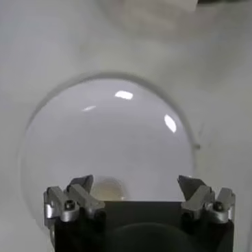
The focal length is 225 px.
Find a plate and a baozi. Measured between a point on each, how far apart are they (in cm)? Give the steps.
Plate: at (103, 129), depth ≈ 42.3 cm
Baozi: at (107, 189), depth ≈ 42.2 cm
Difference across the image ≈ 11.2 cm
Depth difference = 42.3 − 42.2 = 0.1 cm
Distance = √(difference across the image² + depth difference²) = √(11.2² + 0.1²) = 11.2 cm
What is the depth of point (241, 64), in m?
0.477
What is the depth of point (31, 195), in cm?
39.9
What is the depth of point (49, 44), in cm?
41.7
